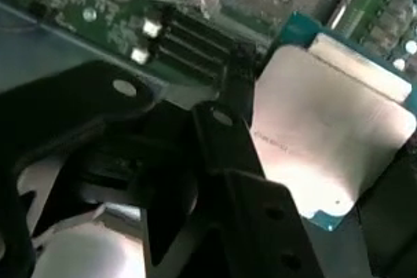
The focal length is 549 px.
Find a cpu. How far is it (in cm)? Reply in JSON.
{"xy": [335, 127], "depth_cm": 14.2}
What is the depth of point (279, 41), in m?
0.13
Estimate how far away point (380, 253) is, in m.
0.14
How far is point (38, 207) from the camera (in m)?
0.09
